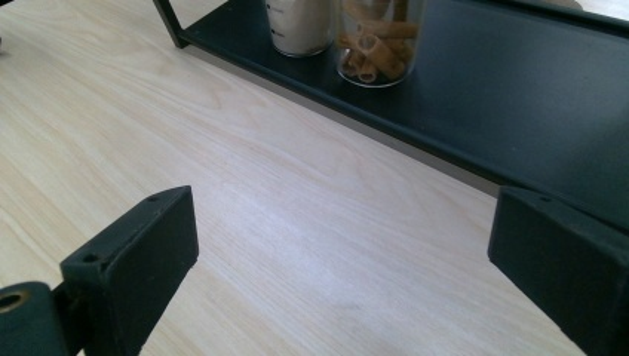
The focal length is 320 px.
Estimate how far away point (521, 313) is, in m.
0.160
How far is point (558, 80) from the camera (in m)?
0.239
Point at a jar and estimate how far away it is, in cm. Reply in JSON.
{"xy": [379, 27], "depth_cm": 21.1}
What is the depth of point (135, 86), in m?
0.284
